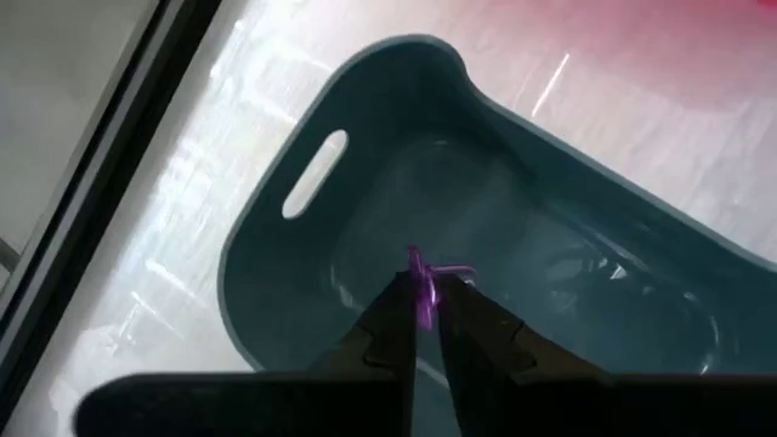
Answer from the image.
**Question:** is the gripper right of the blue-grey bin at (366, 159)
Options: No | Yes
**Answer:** Yes

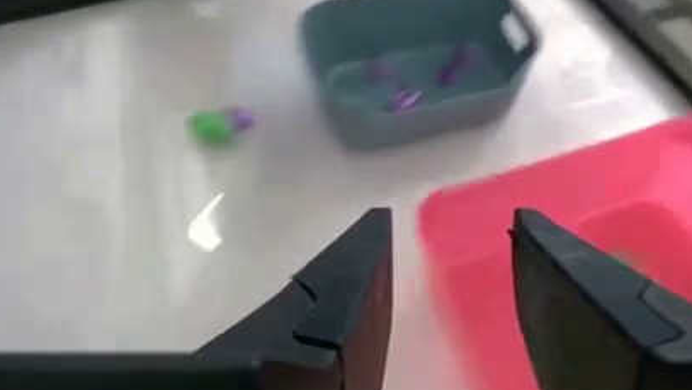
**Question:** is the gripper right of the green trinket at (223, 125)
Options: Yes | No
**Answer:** Yes

